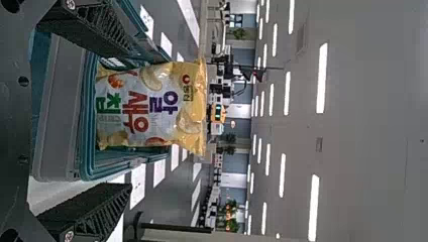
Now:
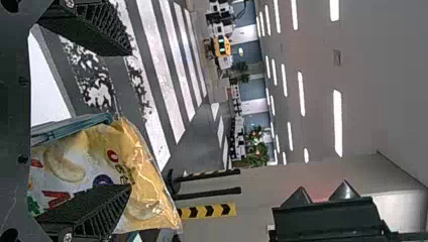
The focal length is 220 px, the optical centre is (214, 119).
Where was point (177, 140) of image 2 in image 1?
[154, 184]
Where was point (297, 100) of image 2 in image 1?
[277, 181]
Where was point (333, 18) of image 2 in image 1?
[318, 110]
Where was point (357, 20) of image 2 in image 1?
[338, 116]
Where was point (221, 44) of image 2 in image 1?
[218, 111]
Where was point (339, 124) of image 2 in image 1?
[315, 209]
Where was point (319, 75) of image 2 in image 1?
[301, 158]
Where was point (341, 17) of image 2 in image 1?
[325, 111]
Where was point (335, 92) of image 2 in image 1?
[314, 176]
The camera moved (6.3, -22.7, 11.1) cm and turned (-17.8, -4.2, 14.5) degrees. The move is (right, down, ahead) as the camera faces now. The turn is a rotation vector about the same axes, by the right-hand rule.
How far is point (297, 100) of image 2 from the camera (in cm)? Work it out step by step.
Match in image 1: (277, 181)
Lens distortion: small
With the camera's turn undone = (277, 181) rotated by (17.8, 4.2, -14.5) degrees = (298, 93)
Parallax in y = 93 − 100 = -7 px, too small to triangulate
Depth by eye ≈ 677.3 cm
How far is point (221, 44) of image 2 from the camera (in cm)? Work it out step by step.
Match in image 1: (218, 111)
Lens distortion: small
With the camera's turn undone = (218, 111) rotated by (17.8, 4.2, -14.5) degrees = (224, 37)
Parallax in y = 37 − 44 = -7 px, too small to triangulate
Depth by eye ≈ 655.6 cm
